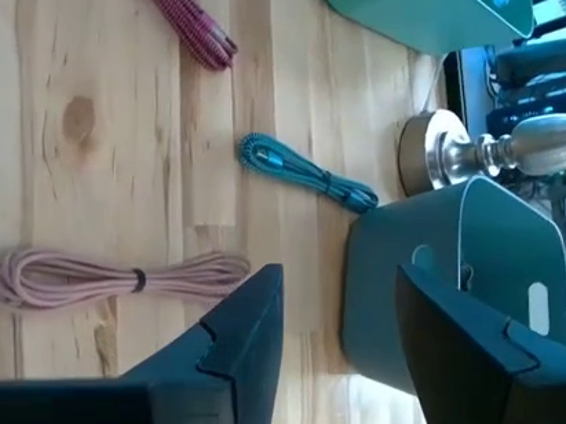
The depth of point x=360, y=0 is 41 cm.
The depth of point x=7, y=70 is 24 cm.
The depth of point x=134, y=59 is 29 cm.
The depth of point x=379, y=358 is 36 cm.
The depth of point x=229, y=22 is 34 cm.
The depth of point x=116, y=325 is 26 cm.
